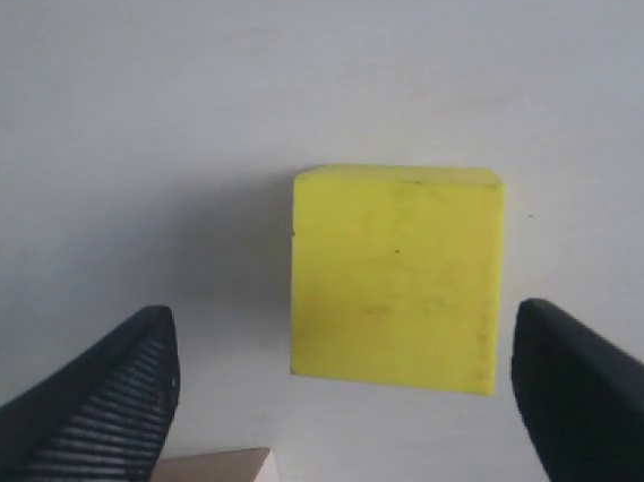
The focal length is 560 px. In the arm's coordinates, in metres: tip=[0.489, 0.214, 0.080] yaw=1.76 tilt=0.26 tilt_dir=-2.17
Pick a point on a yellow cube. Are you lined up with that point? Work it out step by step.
Yellow cube: at (397, 244)
Spot straight below the gripper: (368, 281)
Gap right in the picture ≈ 0.007 m
Gap up in the picture ≈ 0.011 m
Picture right, in the arm's axes = (cos(yaw), sin(yaw)) = (cos(1.76), sin(1.76)) = (-0.188, 0.982)
Picture up, in the arm's axes = (-sin(yaw), cos(yaw)) = (-0.982, -0.188)
Move = gap right × picture right + gap up × picture up = 0.007 × (-0.188, 0.982) + 0.011 × (-0.982, -0.188) = (-0.012, 0.005) m
Goal = tip + move = (0.489, 0.214) + (-0.012, 0.005) = (0.477, 0.219) m
Length of the move = √((-0.012)² + 0.005²) = 0.013 m
Lined up (within 0.02 m)? 0.013 < 0.02, so yes
